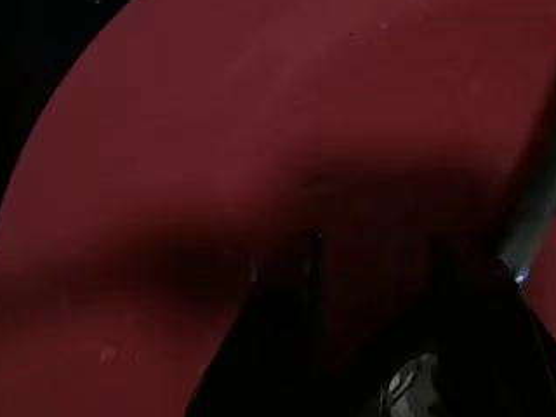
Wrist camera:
In this image, is the surface at (542,205) over 3 in away from the camera? Yes or no? yes
Of the surface at (73,242) and the surface at (480,70), which is a longer way from the camera? the surface at (480,70)
How far from the camera would you say the surface at (138,91) is, in inches? Roughly is fine. 6 in
What is the depth value of the surface at (264,183), in inches? Roughly is fine. 6 in
Is the surface at (112,152) more than 7.2 in from where the picture was taken? Yes or no? no
Can you tell how far the surface at (365,115) is from the camera, in inches? Roughly is fine. 6 in
